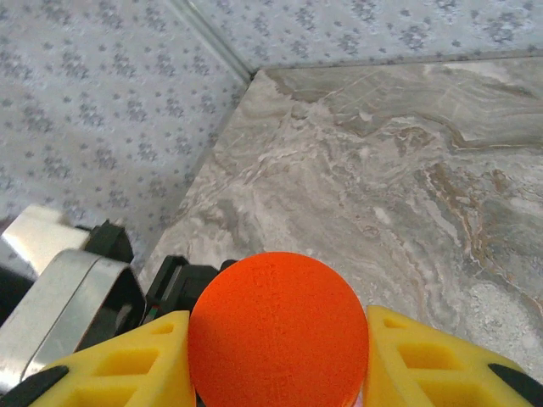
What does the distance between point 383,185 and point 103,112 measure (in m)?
0.536

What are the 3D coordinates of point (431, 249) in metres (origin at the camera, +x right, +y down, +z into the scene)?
(0.186, 0.054, 0.387)

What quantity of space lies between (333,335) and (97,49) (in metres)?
0.699

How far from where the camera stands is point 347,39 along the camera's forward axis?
571mm

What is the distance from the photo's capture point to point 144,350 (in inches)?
2.79

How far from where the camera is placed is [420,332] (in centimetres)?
7.5

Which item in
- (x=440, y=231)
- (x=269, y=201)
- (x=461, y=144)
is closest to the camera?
(x=440, y=231)

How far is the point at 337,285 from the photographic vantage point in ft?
0.291

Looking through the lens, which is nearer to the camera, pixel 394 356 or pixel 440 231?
pixel 394 356

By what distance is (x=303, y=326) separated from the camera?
0.083 metres

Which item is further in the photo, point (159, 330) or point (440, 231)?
point (440, 231)

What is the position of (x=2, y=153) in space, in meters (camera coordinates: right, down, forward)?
(-0.450, -0.085, 0.545)

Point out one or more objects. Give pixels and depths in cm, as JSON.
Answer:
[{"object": "cap", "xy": [278, 326], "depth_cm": 8.3}]

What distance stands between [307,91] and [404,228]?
35.4cm

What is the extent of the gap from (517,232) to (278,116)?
17.69 inches

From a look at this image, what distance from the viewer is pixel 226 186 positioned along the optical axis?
66.1 centimetres

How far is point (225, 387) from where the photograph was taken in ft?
0.253

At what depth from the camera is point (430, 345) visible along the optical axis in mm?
70
